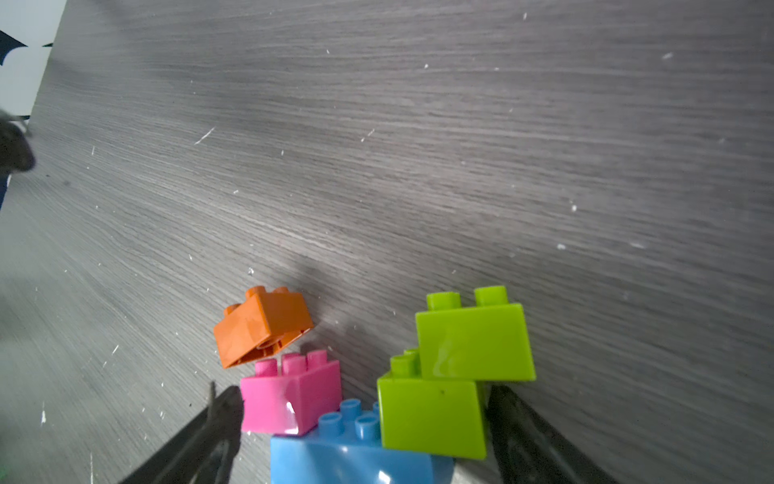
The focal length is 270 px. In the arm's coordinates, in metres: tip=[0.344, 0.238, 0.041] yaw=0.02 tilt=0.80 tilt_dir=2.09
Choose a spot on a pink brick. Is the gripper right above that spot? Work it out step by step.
Pink brick: at (288, 395)
Spot straight below the gripper: (378, 398)
Gap right in the picture ≈ -0.038 m
Gap up in the picture ≈ -0.002 m
Picture right, in the arm's axes = (cos(yaw), sin(yaw)) = (cos(0.02), sin(0.02)) = (1.000, 0.020)
Picture up, in the arm's axes = (-sin(yaw), cos(yaw)) = (-0.020, 1.000)
Move = gap right × picture right + gap up × picture up = -0.038 × (1.000, 0.020) + (-0.002) × (-0.020, 1.000) = (-0.038, -0.003) m
Target = tip + move = (0.344, 0.238) + (-0.038, -0.003) = (0.306, 0.235) m
Distance to move = √((-0.038)² + (-0.003)²) = 0.038 m
Lined up (within 0.02 m)? 0.038 ≥ 0.02, so no
